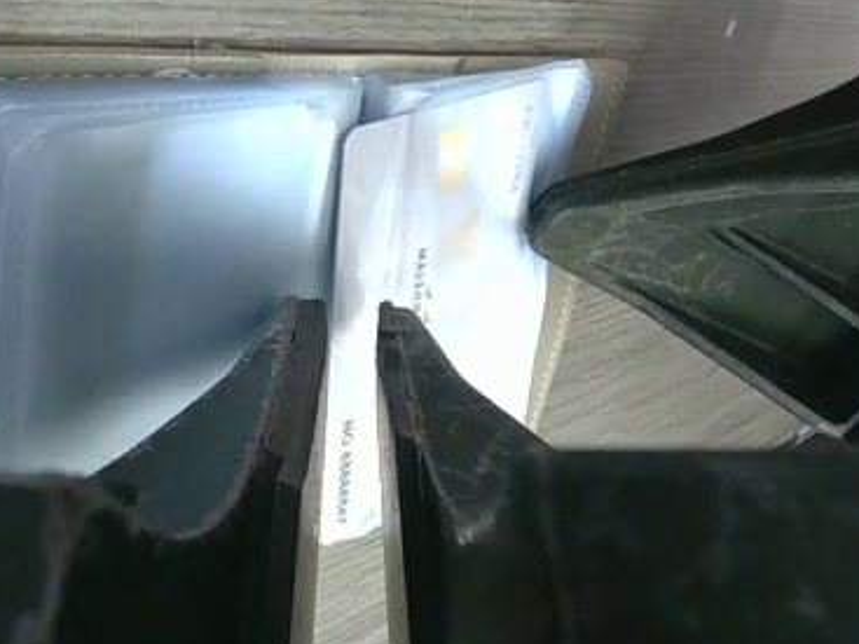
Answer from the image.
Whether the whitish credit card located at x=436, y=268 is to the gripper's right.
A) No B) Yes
B
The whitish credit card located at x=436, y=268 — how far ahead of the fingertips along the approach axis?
2.1 centimeters
